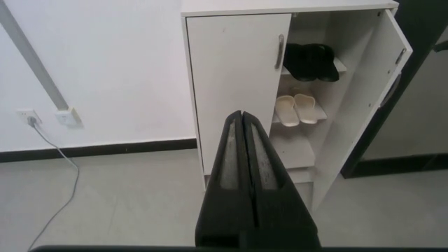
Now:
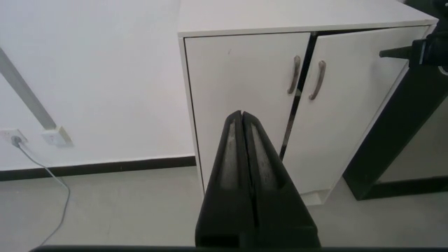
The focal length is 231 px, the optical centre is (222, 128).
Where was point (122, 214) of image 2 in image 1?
[128, 190]
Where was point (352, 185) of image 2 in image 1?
hidden
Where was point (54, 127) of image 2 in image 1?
[66, 107]
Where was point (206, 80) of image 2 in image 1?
[205, 55]
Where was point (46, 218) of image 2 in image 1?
[59, 193]
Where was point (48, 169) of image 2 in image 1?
[60, 150]
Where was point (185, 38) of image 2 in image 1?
[187, 17]
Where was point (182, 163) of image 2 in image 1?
[184, 145]
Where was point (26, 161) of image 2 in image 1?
[41, 141]
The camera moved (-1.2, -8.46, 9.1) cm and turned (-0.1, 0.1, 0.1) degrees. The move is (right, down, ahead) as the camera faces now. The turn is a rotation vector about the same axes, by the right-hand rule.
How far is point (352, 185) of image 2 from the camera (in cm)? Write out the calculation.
Same point in image 1: hidden, so can't triangulate
Depth ≈ 104.8 cm
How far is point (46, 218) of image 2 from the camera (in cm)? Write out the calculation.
Same point in image 1: (59, 193)
Lens distortion: small
Without the rotation = (59, 193) rotated by (0.1, -0.1, -0.1) degrees = (59, 193)
Shift in y = 193 − 218 = -25 px
Pixels from centre = 193 − 128 = 65 px
Depth = (focal length × move down − pixels from centre × move ahead) / shift = (231 × (-8.46) − 65 × 9.1) / (-25) = (-1954.26 − 591.5) / (-25) = -2545.76 / (-25) = 101.8 cm
